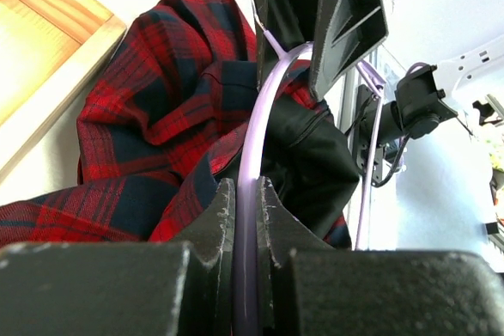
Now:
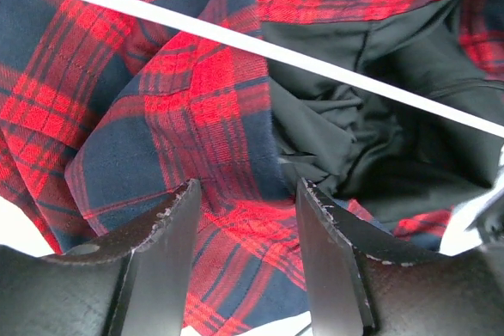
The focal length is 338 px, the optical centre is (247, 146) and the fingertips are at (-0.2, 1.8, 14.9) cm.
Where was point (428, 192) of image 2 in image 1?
[332, 204]
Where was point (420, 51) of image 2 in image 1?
[275, 115]
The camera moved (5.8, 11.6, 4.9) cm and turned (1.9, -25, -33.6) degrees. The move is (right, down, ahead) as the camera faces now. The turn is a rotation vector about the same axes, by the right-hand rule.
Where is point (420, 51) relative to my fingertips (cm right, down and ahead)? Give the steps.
Same point in image 1: (275, 115)
Lens distortion: small
Without the rotation = (275, 115) rotated by (-1.9, 25, 33.6) degrees = (442, 193)
Disparity in y = 193 - 51 = 142 px
Pixels from centre = 193 - 146 = 47 px
Depth = (focal length * move down - pixels from centre * move ahead) / disparity = (338 * 11.6 - 47 * 4.9) / 142 = (3920.8 - 230.3) / 142 = 3690.5 / 142 = 26.0 cm
Right of the camera ≈ 13.5 cm
Down from the camera ≈ -7.4 cm
From the fingertips = (right, down, depth) - fingertips = (13.5, -7.4, 26.0) - (-0.2, 1.8, 14.9) = (13.7, -9.2, 11.1) cm
Between the fingers? no
